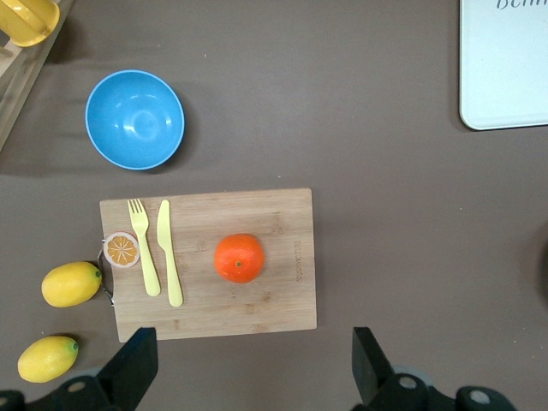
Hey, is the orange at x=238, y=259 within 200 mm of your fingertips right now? no
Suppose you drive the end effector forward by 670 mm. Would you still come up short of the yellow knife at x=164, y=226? no
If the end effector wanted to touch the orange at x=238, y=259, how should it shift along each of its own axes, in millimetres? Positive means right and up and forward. (-45, -36, 308)
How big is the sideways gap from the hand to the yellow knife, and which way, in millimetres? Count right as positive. -165
